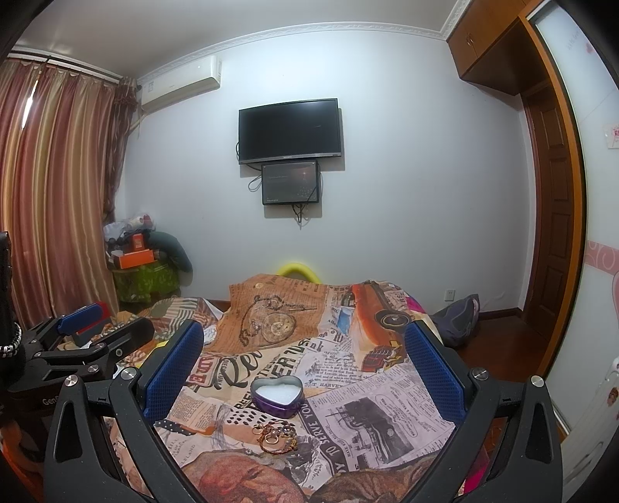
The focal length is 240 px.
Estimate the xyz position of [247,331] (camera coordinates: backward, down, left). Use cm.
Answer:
(-81.6, 27.3, 19.6)

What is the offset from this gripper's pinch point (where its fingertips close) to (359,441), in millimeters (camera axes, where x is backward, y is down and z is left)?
(-137, 237, -84)

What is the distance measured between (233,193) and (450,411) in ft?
5.958

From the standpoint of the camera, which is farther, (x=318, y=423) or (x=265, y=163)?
(x=265, y=163)

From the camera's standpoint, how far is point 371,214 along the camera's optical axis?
1586 mm

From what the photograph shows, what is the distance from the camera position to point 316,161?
1515 millimetres

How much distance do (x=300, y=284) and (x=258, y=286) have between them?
216mm

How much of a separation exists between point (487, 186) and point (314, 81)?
1545 mm

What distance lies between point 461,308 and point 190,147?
7.935 feet

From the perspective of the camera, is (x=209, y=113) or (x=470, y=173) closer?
(x=470, y=173)

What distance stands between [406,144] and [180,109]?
1.885 metres

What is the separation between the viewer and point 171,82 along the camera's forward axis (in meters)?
1.453

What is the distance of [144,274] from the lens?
146.4 cm

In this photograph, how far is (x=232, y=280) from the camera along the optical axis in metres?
1.847

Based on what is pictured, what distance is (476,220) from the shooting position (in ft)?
4.773

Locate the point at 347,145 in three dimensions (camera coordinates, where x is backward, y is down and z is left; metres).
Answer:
(-1.512, -0.763, -0.318)

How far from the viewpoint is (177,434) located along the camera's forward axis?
0.285 metres

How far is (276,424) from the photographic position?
33.0 cm

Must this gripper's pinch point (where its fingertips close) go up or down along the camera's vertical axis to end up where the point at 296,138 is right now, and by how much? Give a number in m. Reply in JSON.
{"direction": "up", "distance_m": 0.831}

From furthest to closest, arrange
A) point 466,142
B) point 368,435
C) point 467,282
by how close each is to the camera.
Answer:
point 467,282 > point 466,142 > point 368,435

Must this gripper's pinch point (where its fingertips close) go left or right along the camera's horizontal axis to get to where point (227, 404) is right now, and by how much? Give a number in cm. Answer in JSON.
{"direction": "left", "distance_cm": 14.4}

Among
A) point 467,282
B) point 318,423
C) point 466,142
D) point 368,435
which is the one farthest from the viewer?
point 467,282

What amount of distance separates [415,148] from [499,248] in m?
1.068

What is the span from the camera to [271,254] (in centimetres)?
175.6

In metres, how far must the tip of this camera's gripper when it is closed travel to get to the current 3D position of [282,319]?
0.755

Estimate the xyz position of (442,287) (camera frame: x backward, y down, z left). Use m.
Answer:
(-1.610, 0.245, -1.088)

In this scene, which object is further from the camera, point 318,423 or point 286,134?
point 286,134
